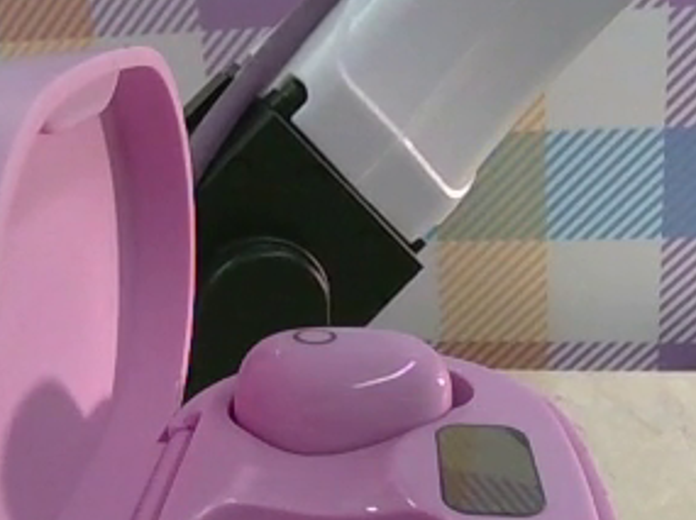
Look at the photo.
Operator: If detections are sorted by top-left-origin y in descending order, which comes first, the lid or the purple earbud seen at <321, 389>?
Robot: the purple earbud
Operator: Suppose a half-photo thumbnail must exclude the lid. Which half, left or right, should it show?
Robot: right
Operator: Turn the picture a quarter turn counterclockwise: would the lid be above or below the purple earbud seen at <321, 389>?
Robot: below
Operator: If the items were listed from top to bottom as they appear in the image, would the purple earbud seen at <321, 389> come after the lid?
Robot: yes
